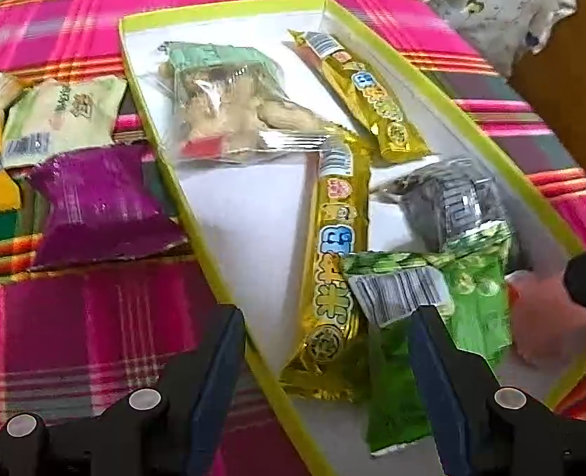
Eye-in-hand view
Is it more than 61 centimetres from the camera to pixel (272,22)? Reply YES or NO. NO
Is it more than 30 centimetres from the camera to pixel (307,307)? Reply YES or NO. NO
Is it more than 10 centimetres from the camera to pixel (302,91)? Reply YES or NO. YES
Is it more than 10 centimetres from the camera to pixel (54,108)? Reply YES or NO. YES
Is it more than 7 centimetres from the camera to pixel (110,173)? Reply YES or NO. YES
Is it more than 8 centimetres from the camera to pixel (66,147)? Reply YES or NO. YES
